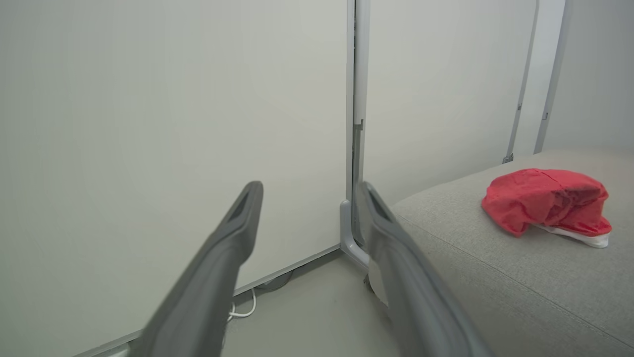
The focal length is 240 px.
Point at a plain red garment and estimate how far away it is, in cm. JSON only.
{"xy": [549, 197], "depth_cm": 33.8}
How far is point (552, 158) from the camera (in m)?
0.761
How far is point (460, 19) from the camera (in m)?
0.863
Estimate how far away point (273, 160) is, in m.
0.636
